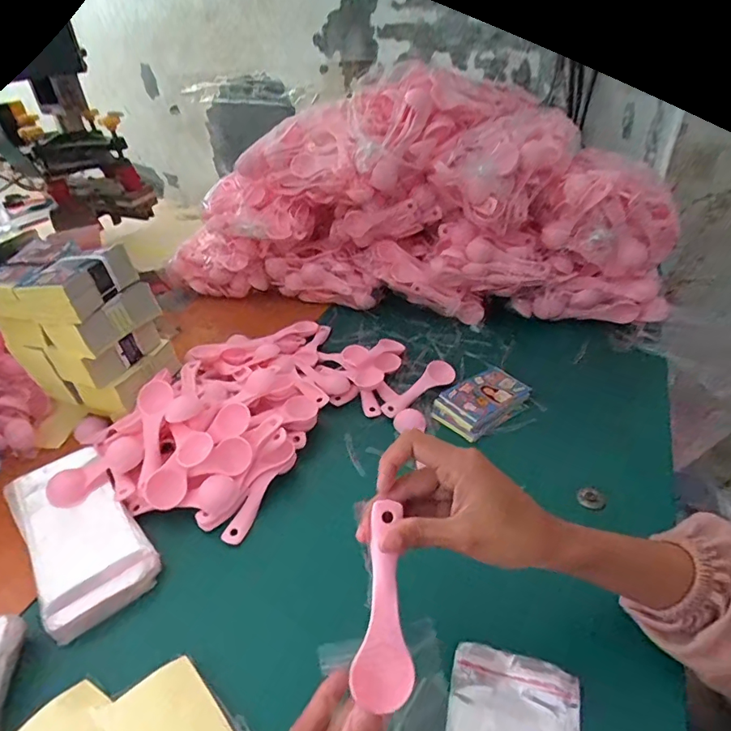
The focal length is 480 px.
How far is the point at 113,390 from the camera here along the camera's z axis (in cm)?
49.9

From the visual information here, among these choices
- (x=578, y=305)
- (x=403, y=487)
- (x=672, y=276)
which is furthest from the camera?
(x=672, y=276)

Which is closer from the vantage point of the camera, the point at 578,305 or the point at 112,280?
the point at 112,280

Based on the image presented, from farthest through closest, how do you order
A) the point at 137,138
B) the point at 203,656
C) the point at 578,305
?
the point at 137,138, the point at 578,305, the point at 203,656

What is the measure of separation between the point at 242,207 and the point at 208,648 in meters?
0.540

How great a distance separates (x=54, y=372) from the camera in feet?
1.709

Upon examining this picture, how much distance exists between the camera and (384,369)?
1.965ft

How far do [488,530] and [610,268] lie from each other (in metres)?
0.444

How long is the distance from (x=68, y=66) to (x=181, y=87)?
2.415 ft

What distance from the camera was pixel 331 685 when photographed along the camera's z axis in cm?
27.3

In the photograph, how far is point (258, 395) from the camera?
52.8cm

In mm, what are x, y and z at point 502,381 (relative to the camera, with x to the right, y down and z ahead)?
(164, 19, 568)

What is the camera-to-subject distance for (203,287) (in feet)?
2.627

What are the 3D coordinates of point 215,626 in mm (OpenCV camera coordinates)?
(-132, 229, 419)

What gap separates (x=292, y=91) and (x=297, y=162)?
0.879 meters

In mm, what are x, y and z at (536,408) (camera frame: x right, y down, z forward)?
(197, 49, 547)

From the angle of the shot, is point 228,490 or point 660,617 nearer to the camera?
point 660,617

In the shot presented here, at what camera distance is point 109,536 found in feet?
1.414

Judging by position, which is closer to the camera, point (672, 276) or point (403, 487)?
point (403, 487)

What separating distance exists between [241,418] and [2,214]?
3.413 feet

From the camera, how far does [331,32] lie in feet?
4.073

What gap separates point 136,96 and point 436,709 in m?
1.860

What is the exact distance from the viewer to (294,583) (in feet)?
1.514
